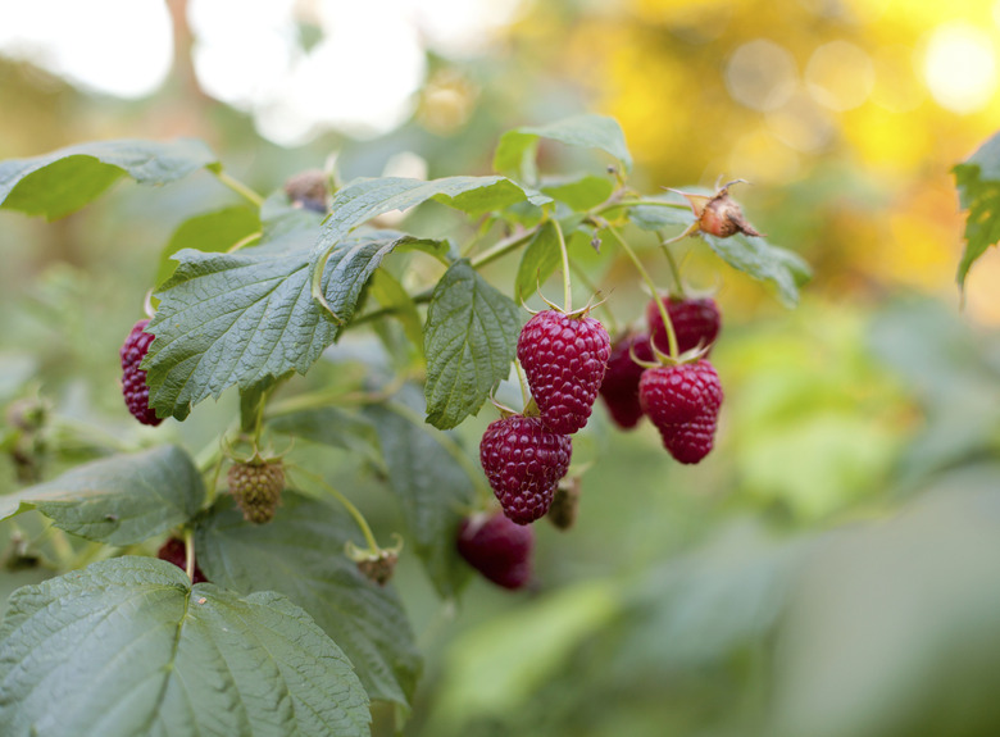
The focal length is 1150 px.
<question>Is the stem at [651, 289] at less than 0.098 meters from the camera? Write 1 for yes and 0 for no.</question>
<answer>0</answer>
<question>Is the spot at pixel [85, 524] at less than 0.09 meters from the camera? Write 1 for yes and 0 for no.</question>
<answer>0</answer>
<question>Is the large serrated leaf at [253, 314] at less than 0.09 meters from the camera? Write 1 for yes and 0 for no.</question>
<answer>0</answer>
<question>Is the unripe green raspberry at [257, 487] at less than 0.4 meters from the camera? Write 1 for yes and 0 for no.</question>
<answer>1</answer>
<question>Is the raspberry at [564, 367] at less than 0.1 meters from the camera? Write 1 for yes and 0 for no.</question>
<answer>0</answer>
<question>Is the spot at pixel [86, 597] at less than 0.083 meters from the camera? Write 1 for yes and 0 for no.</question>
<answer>0</answer>
